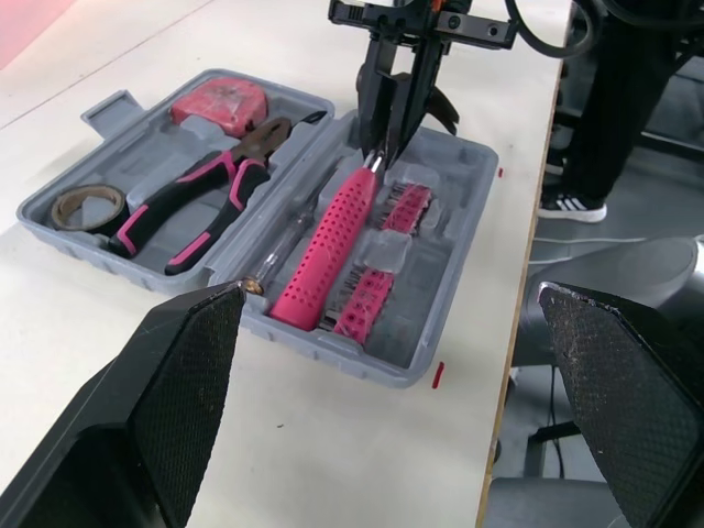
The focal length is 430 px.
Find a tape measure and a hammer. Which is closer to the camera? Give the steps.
Tape measure: pixel (221, 101), depth ≈ 32.4 cm
Hammer: pixel (329, 237), depth ≈ 24.4 cm
Compare the depths: 24.4 < 32.4
Answer: hammer
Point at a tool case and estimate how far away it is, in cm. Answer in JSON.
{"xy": [329, 347], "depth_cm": 20.5}
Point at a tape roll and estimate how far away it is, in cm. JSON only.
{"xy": [68, 217], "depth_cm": 25.5}
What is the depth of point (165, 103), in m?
0.322
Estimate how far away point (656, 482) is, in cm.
6.4
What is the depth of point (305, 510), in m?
0.176
